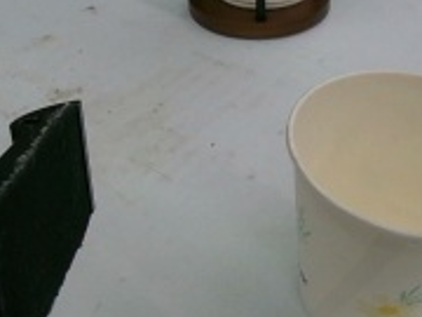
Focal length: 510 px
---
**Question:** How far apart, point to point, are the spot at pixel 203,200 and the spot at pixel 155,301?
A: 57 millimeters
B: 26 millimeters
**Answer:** A

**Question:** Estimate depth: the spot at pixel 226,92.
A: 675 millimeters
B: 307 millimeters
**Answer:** B

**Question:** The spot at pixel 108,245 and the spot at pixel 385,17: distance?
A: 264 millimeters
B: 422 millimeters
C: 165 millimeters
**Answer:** A

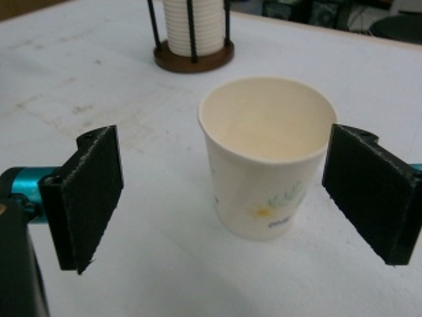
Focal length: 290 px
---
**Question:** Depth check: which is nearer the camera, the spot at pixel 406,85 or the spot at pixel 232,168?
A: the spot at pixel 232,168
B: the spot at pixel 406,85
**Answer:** A

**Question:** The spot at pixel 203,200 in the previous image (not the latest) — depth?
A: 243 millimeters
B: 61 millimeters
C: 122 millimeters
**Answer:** A

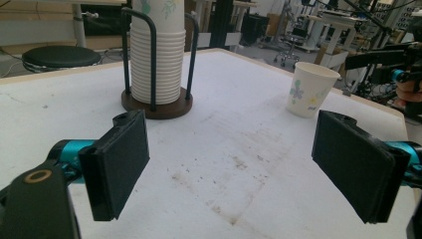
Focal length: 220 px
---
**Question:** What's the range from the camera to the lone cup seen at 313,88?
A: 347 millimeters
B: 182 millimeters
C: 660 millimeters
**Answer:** A

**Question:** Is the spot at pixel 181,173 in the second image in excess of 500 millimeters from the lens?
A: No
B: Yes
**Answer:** A

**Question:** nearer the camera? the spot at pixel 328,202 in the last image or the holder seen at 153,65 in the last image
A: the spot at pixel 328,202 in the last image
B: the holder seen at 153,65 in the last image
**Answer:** A

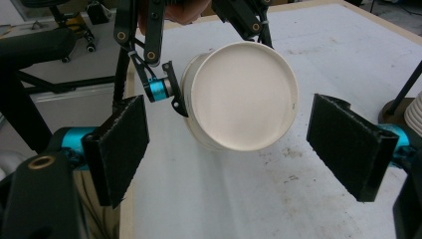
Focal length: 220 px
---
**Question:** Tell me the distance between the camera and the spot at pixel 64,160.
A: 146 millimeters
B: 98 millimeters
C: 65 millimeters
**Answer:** C

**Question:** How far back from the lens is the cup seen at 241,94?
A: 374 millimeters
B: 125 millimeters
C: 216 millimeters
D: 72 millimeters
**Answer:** B

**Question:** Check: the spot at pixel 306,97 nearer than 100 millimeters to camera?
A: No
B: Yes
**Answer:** A

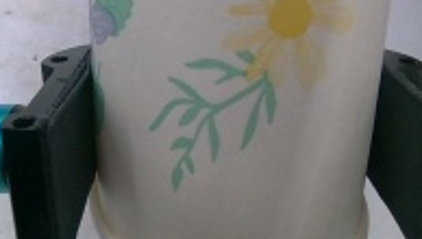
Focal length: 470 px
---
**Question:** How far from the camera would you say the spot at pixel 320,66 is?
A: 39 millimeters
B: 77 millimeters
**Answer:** B

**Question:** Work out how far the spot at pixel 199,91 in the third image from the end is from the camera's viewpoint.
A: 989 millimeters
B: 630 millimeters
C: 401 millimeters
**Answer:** C

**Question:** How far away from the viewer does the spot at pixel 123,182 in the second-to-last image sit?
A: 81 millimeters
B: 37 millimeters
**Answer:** A

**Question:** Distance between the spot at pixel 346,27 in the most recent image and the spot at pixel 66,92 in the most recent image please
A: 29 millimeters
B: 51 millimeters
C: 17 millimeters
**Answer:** B

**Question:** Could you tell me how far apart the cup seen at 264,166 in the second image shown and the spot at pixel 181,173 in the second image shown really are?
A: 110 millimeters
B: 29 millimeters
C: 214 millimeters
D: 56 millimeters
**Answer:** A

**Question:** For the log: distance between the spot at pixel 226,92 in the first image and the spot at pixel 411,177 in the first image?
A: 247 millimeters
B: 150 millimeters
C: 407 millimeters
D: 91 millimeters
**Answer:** B

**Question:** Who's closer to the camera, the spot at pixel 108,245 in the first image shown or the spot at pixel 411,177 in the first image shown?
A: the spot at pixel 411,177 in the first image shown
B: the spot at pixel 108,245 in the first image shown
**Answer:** A

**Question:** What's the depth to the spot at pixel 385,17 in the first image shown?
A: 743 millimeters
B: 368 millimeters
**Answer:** B

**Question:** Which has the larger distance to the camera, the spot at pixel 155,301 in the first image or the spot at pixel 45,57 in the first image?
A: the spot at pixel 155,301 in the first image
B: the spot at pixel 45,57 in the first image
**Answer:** B

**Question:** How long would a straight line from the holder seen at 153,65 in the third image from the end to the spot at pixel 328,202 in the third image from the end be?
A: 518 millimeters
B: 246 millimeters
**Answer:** B

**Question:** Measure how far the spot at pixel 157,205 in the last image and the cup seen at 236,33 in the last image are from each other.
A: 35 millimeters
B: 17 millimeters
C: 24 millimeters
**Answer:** A

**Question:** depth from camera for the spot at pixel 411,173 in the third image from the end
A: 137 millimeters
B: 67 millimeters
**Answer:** B

